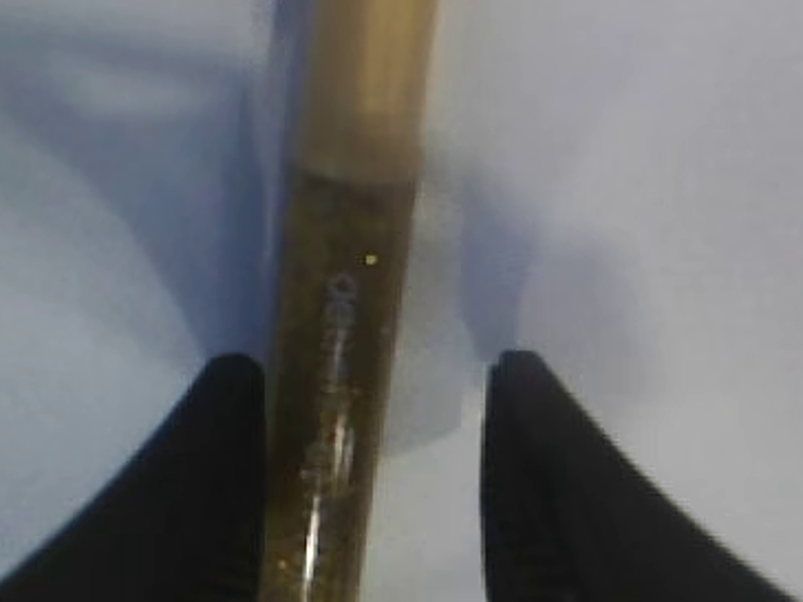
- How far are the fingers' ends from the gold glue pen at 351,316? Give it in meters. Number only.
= 0.018
